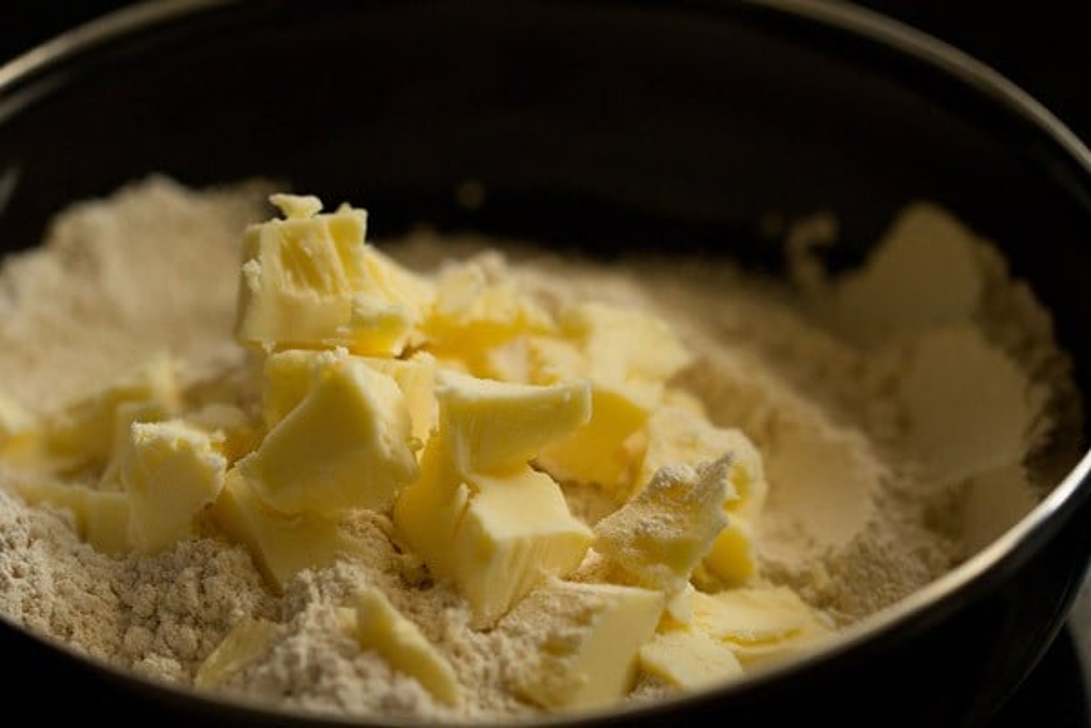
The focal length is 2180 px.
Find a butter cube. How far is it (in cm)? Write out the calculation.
Location: (490, 530)
Edges: (400, 495), (577, 565)
Span in pixels = √((577 − 400)² + (565 − 495)²) = 190 px
Actual span ≈ 2.7 cm
Distance from the camera = focal length × actual span / span in pixels = 2180 × 2.7 / 190 = 31.0 cm
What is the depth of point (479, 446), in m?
0.314
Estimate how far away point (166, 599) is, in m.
0.315
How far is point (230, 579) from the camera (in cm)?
31.5
